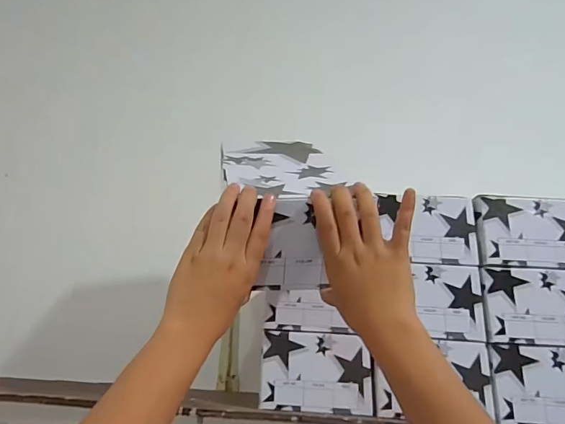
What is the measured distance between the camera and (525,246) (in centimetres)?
60.4

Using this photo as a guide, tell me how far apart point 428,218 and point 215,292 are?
380 millimetres

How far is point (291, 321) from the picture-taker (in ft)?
1.856

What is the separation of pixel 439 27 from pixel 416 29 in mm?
87

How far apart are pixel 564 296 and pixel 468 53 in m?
1.442

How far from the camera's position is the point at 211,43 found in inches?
60.55

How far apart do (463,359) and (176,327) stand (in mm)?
411

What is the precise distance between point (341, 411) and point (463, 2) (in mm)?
1660

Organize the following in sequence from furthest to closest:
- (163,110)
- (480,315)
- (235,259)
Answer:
(163,110), (480,315), (235,259)

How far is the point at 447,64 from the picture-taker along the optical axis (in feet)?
5.874

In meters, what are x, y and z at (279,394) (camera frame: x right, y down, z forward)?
(-0.006, 0.242, 0.535)

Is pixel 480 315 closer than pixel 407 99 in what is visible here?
Yes

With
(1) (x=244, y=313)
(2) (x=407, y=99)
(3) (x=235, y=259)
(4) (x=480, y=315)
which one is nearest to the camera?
(3) (x=235, y=259)

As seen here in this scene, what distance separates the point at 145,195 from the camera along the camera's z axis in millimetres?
1301

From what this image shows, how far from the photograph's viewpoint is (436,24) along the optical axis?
67.80 inches

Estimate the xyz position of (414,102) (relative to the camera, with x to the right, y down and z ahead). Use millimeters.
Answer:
(587, -496, 1909)

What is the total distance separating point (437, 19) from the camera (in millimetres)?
1712

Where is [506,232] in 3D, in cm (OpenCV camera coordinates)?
(31.3, 3.0, 60.0)

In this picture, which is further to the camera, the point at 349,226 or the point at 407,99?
the point at 407,99

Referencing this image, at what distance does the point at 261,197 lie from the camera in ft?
1.255

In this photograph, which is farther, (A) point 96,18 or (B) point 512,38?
(B) point 512,38

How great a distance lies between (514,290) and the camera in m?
0.579

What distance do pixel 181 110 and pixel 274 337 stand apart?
3.392 ft
